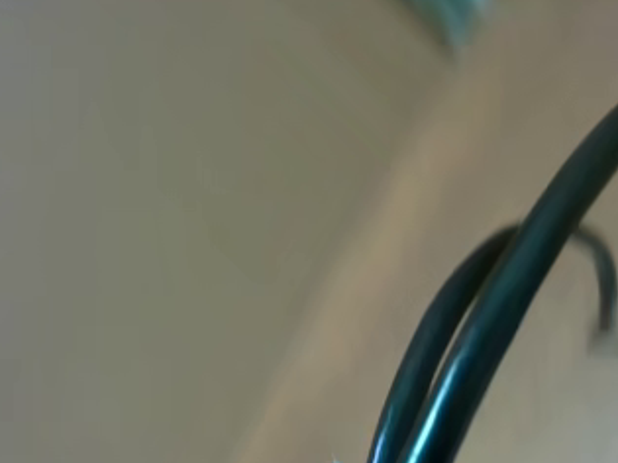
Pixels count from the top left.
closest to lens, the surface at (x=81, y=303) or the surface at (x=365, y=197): the surface at (x=81, y=303)
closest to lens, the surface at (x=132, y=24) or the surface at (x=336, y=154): the surface at (x=132, y=24)
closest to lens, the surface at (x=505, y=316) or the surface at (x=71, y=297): the surface at (x=505, y=316)
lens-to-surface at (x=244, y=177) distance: 53 cm
